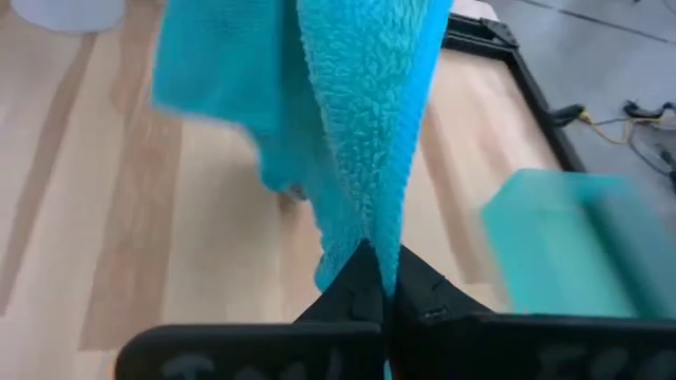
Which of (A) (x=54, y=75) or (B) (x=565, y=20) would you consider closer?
(A) (x=54, y=75)

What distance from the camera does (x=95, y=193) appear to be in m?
0.270

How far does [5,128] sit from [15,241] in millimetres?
102

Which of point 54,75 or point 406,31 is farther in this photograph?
point 54,75

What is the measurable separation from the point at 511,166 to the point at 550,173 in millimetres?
89

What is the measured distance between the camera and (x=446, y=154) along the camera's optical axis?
0.423 m

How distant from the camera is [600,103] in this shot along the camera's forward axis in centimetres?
256.8

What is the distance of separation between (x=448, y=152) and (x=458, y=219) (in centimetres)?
9.3

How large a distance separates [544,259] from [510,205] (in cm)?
6.3

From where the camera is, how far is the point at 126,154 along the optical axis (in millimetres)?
294

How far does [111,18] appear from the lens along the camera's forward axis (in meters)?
0.353

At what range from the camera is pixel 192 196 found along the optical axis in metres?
0.294

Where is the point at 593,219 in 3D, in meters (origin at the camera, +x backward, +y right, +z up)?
(-0.436, 0.325, -0.035)

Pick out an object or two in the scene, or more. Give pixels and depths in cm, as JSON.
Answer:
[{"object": "fluffy cloth", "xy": [359, 127], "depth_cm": 10.4}]

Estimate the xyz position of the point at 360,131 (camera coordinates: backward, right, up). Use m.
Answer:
(-0.104, 0.006, 0.018)

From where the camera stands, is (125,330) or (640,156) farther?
(640,156)

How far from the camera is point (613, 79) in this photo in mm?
2846

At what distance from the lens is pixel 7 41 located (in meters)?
0.312
